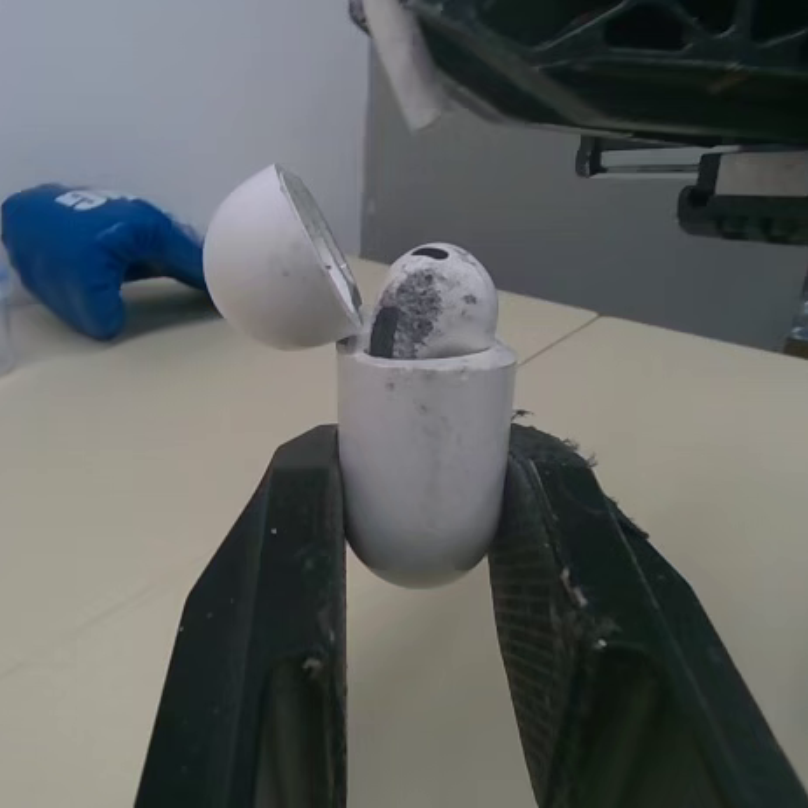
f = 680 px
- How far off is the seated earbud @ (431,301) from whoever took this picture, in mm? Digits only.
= 73
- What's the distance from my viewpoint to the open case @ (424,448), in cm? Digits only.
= 7.4
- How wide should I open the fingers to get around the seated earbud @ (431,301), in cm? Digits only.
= 1.3
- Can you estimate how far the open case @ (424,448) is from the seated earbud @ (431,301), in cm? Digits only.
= 1.6
